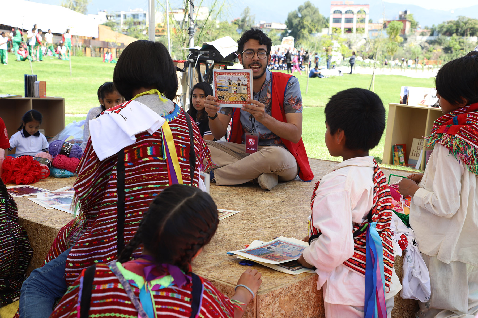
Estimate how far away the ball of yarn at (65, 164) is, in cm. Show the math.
Edges: (53, 159), (77, 165)
True span ≈ 26.4 cm
Span in the image = √((77 − 53)² + (165 − 159)²) = 25 px
Focal length ≈ 410 px
Distance from the camera = focal length × true span ÷ span in the image = 410 × 26.4 ÷ 25 = 433.0 cm
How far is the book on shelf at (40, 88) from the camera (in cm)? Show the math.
Edges: (39, 80), (39, 97)
True span ≈ 25.3 cm
Span in the image = 97 − 80 = 17 px
Distance from the camera = focal length × true span ÷ span in the image = 410 × 25.3 ÷ 17 = 610.2 cm
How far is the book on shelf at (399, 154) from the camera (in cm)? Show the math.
Edges: (399, 144), (399, 164)
True span ≈ 33.2 cm
Span in the image = 164 − 144 = 20 px
Distance from the camera = focal length × true span ÷ span in the image = 410 × 33.2 ÷ 20 = 680.6 cm
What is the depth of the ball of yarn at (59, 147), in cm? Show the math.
Edges: (48, 148), (82, 151)
True span ≈ 38.7 cm
Span in the image = √((82 − 48)² + (151 − 148)²) = 34 px
Distance from the camera = focal length × true span ÷ span in the image = 410 × 38.7 ÷ 34 = 466.7 cm
